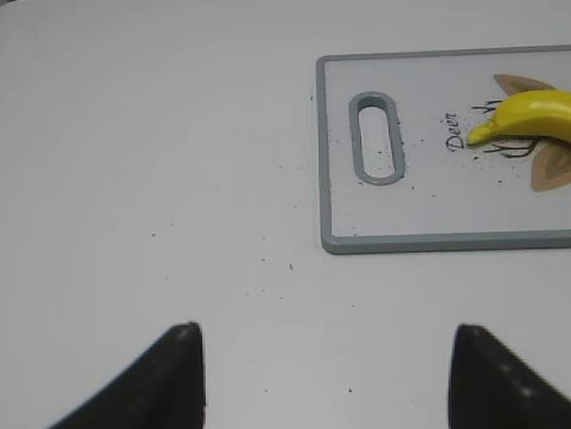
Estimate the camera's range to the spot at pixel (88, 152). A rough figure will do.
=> 20 in
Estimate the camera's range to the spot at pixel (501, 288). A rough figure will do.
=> 15 in
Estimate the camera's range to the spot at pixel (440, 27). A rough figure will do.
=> 23 in
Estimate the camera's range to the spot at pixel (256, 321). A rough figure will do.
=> 15 in
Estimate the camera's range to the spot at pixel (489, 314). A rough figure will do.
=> 15 in
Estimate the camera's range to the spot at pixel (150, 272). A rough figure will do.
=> 17 in
